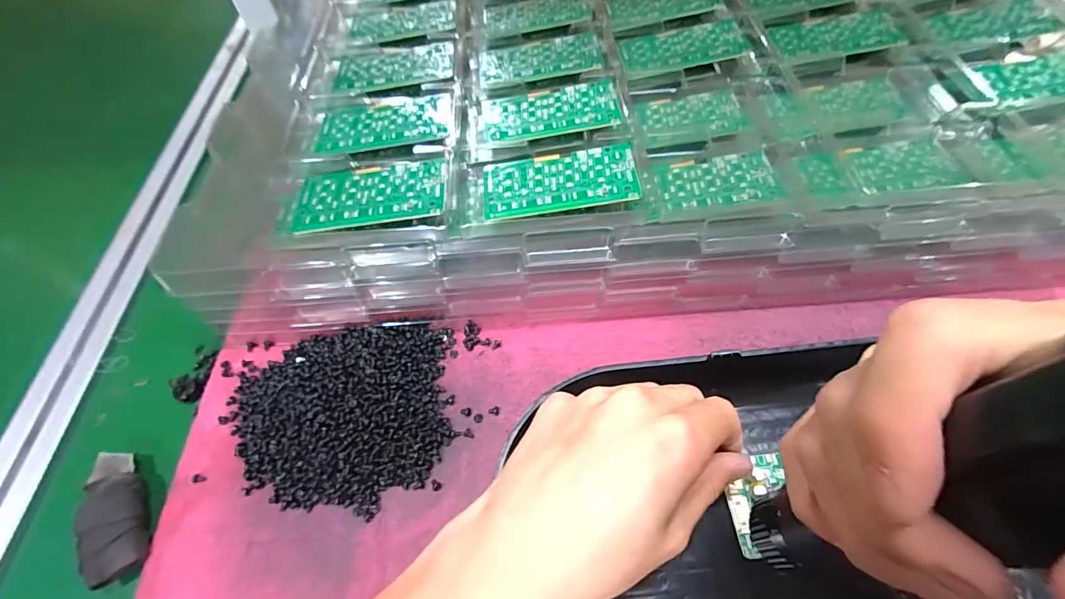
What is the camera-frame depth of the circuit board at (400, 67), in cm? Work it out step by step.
Edge pixels: (334, 79), (453, 59)
True size parallel to the image plane ≈ 9.5 cm
Size in pixels = √((453 − 334)² + (79 − 59)²) = 121 px
Focal length ≈ 470 px
Depth = focal length × true size / size in pixels = 470 × 9.5 / 121 = 36.9 cm
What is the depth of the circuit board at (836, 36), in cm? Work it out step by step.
Edge pixels: (774, 47), (896, 26)
True size parallel to the image plane ≈ 9.7 cm
Size in pixels = √((896 − 774)² + (47 − 26)²) = 124 px
Depth = focal length × true size / size in pixels = 470 × 9.7 / 124 = 36.8 cm
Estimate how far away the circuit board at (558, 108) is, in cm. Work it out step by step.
Edge pixels: (477, 128), (619, 102)
True size parallel to the image plane ≈ 10.1 cm
Size in pixels = √((619 − 477)² + (128 − 102)²) = 144 px
Depth = focal length × true size / size in pixels = 470 × 10.1 / 144 = 33.0 cm
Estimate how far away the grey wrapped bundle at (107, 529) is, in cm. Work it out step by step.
Edge pixels: (101, 452), (119, 579)
True size parallel to the image plane ≈ 7.1 cm
Size in pixels = √((119 − 101)² + (579 − 452)²) = 128 px
Depth = focal length × true size / size in pixels = 470 × 7.1 / 128 = 26.1 cm
